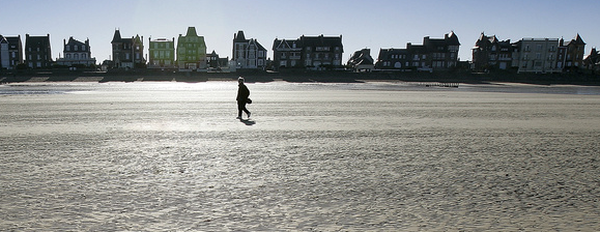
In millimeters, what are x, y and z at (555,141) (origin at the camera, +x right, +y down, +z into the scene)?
(6789, 701, 15931)

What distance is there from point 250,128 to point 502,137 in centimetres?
758

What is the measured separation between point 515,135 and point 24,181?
1489 cm

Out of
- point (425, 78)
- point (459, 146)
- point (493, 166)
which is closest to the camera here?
point (493, 166)

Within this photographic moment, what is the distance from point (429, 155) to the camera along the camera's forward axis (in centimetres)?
1249

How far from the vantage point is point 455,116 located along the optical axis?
2225 centimetres

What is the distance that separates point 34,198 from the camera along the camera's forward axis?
6.47m

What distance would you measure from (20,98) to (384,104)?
22.7 meters

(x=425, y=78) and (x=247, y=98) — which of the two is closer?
(x=247, y=98)

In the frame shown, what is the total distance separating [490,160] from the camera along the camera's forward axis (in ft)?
40.7

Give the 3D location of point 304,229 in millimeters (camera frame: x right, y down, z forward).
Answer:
(-58, 1561, 6480)

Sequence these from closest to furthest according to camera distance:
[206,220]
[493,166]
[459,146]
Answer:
1. [206,220]
2. [493,166]
3. [459,146]

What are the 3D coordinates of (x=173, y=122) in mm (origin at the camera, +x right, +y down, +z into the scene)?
(-4978, 289, 16661)

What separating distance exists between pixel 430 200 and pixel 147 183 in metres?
4.84

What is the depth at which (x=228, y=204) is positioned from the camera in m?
7.24

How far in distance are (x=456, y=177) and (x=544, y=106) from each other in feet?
72.4

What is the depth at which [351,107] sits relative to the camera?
25.9 metres

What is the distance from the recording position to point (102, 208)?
637 cm

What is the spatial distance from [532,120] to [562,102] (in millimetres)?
14416

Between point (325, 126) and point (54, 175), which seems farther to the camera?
point (325, 126)

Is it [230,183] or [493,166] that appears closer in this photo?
[230,183]

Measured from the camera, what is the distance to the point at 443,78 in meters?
78.7

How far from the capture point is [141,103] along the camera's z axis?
25596mm
